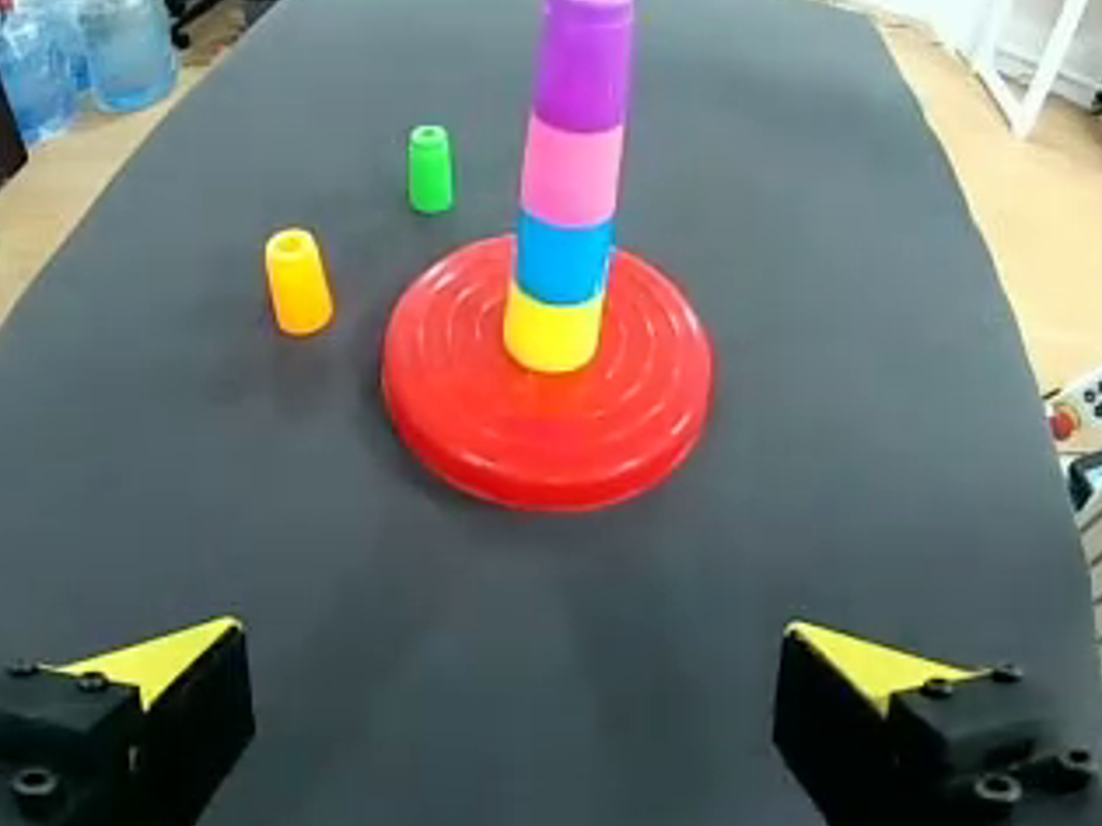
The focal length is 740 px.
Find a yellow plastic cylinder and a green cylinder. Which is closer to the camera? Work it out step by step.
Yellow plastic cylinder: at (292, 253), depth ≈ 37.1 cm
Green cylinder: at (425, 148), depth ≈ 44.1 cm
Compare the depths: 37.1 < 44.1
Answer: yellow plastic cylinder
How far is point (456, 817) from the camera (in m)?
0.248
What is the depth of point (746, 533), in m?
0.334
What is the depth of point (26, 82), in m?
1.630
